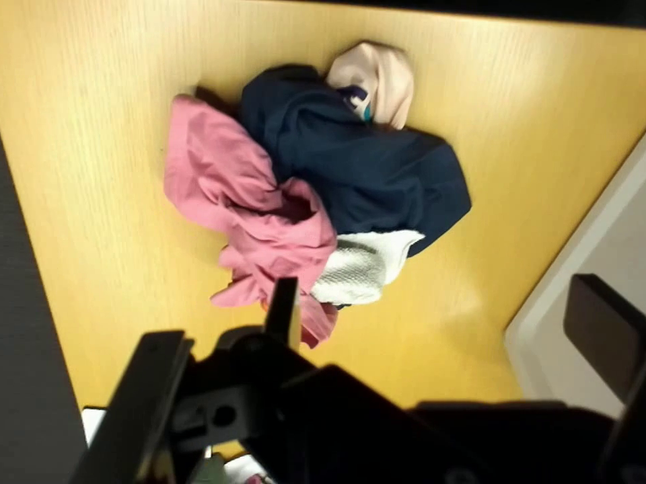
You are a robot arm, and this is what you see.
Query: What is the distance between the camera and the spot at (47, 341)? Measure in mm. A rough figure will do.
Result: 1789 millimeters
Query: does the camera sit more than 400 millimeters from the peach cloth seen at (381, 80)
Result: Yes
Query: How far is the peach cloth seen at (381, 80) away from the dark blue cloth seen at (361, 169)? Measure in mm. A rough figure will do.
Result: 93 millimeters
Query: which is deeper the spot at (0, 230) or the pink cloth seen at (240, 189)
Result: The spot at (0, 230)
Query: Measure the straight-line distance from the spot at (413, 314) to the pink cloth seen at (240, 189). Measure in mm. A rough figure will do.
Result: 323 millimeters
